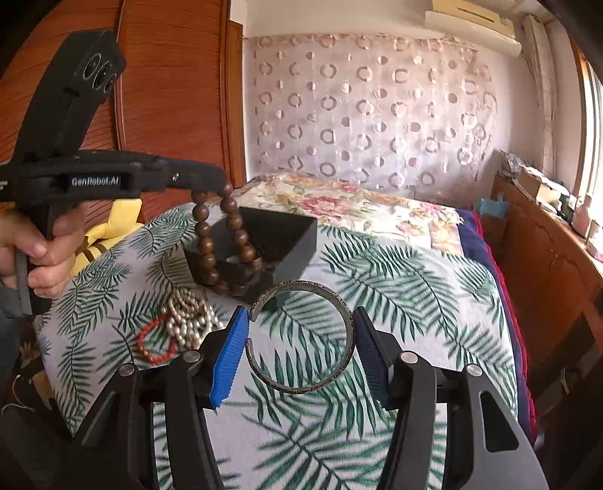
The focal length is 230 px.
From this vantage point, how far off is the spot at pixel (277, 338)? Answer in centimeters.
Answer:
21.9
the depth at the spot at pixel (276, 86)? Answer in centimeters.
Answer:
178.6
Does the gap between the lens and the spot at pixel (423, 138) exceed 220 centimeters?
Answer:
no
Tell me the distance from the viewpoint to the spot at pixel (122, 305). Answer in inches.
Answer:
9.6
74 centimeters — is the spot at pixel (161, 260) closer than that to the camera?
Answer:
yes
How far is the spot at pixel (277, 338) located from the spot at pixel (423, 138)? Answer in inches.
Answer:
79.8
